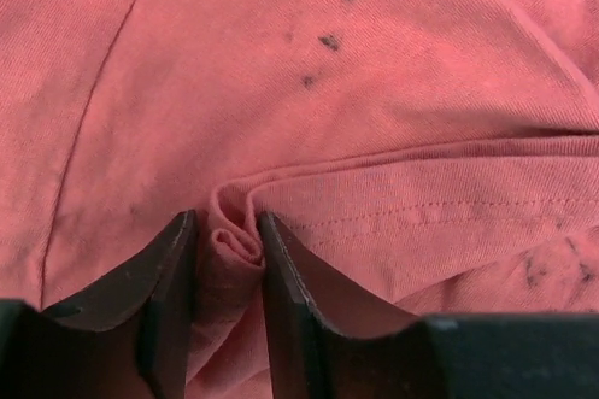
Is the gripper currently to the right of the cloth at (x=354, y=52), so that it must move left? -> No
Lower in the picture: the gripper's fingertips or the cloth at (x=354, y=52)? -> The gripper's fingertips
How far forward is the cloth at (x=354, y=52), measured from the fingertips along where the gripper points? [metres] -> About 0.036 meters
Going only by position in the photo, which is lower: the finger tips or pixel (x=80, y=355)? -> Pixel (x=80, y=355)
